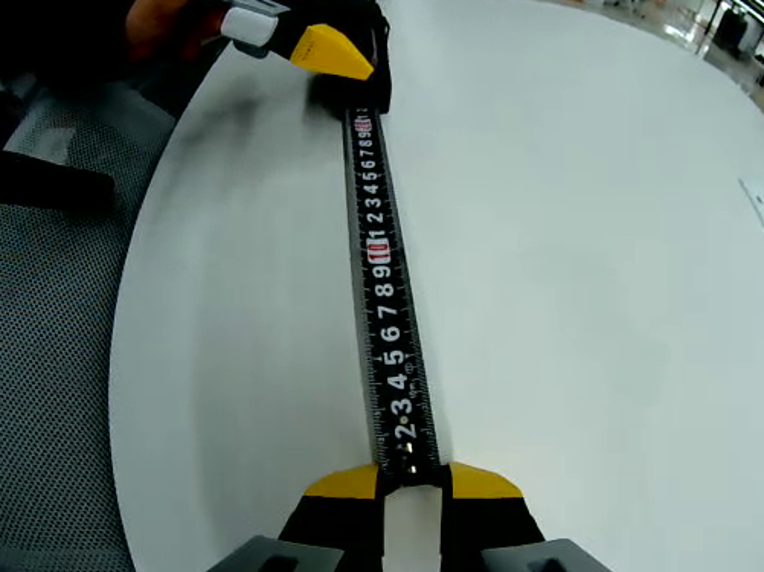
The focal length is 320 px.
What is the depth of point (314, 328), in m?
0.150
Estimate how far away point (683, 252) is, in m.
0.158
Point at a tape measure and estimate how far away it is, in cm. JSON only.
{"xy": [395, 377], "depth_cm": 12.0}
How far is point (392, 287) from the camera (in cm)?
13.4
